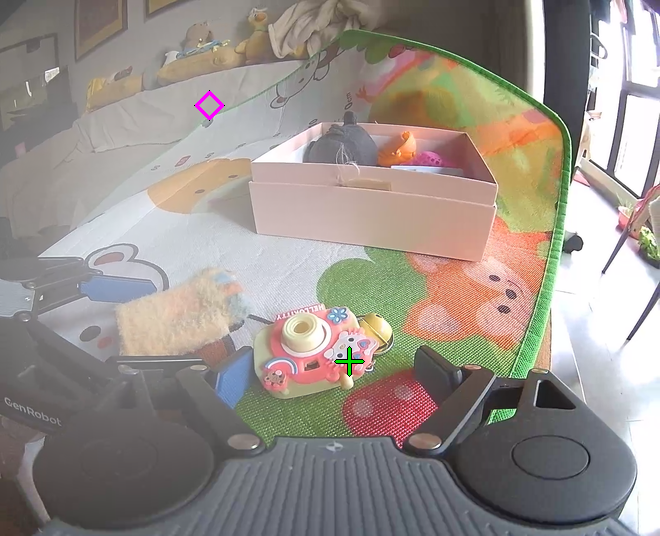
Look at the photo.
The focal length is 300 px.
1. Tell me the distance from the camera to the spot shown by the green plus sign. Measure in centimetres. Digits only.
12
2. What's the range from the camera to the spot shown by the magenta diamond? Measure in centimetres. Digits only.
108
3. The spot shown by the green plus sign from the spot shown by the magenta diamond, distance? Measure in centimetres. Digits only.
133
